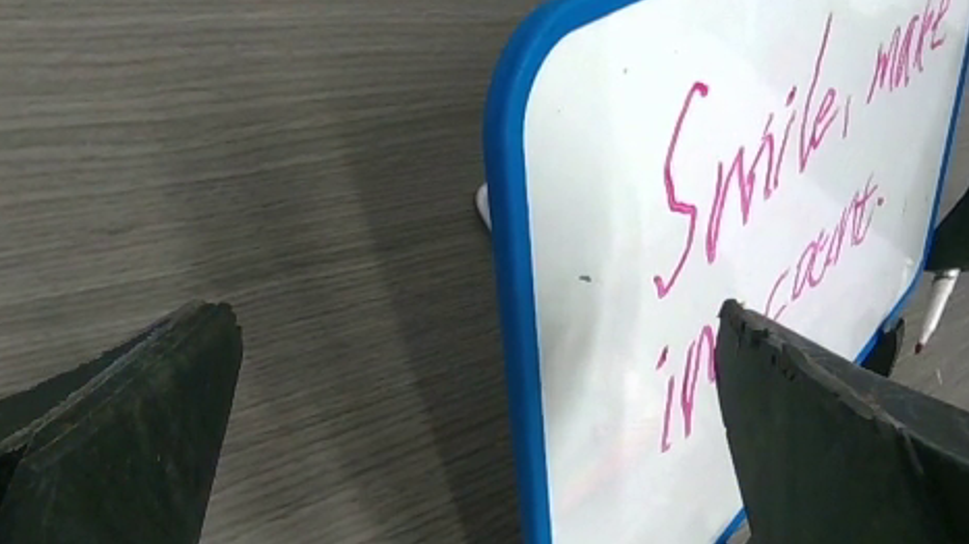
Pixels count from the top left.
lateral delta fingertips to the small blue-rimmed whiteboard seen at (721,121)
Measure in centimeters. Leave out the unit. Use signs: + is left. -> -5.8
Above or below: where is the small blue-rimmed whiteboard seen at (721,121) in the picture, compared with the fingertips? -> Above
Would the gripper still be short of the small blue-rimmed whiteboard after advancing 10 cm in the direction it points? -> No
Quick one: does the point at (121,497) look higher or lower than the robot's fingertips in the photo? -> Lower
